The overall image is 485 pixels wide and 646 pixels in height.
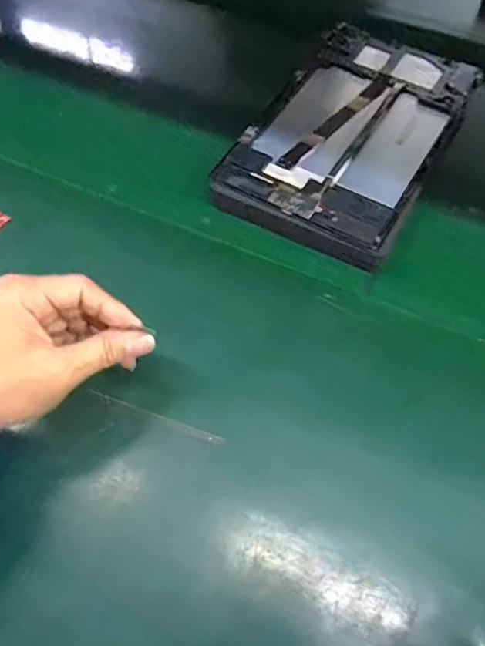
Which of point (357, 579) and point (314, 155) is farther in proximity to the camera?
point (314, 155)

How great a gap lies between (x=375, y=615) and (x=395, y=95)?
1.369 ft

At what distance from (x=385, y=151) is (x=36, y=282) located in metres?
0.303

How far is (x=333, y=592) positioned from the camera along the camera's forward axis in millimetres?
297

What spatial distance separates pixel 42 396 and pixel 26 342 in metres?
0.030

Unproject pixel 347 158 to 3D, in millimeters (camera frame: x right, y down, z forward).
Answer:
(87, -136, 427)

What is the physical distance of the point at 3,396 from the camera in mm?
271

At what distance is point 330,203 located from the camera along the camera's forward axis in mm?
404

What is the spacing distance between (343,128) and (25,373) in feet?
1.079

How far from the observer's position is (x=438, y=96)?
46.4 centimetres

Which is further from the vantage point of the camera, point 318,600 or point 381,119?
point 381,119

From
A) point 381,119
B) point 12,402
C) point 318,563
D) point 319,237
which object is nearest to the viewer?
point 12,402

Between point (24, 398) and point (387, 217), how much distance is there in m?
0.286

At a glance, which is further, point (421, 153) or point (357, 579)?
point (421, 153)

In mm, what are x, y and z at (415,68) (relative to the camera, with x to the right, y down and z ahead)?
(162, -238, 484)

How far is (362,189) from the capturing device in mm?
409

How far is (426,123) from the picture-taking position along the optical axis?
449mm

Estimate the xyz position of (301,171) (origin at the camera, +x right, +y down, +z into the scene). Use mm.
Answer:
(48, -123, 420)

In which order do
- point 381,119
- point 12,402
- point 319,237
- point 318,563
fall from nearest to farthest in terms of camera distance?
point 12,402, point 318,563, point 319,237, point 381,119

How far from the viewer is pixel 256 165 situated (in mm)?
423

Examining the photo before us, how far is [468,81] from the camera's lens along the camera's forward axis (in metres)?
0.468

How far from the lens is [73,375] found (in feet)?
0.938

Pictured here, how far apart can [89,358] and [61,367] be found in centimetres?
1.6
